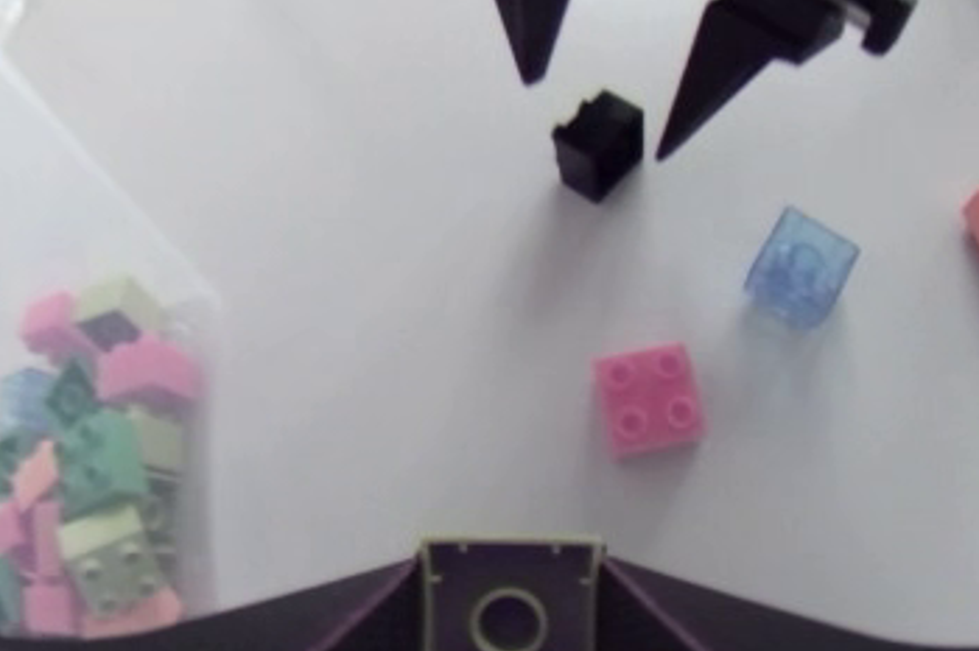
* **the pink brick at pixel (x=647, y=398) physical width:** 3.2 centimetres.
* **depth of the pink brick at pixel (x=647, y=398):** 19.8 centimetres.
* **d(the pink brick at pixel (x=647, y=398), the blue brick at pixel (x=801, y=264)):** 7.3 centimetres.
